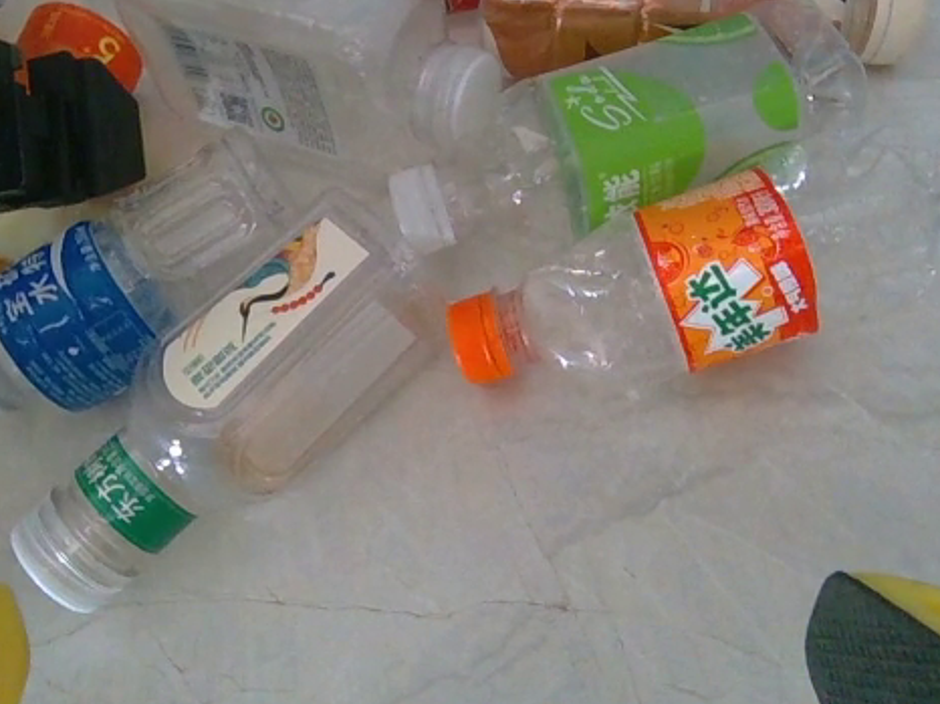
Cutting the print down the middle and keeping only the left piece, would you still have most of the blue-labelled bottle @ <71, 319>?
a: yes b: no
a
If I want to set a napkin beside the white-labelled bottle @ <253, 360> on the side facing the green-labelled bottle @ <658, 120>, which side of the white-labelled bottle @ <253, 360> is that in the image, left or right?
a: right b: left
a
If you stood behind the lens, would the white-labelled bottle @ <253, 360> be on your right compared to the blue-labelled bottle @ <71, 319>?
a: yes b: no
a
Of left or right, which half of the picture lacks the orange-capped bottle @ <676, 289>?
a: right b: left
b
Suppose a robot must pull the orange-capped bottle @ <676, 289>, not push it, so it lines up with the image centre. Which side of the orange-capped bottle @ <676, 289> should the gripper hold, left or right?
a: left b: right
a
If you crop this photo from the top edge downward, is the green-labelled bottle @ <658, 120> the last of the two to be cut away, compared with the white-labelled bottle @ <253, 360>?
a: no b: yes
a
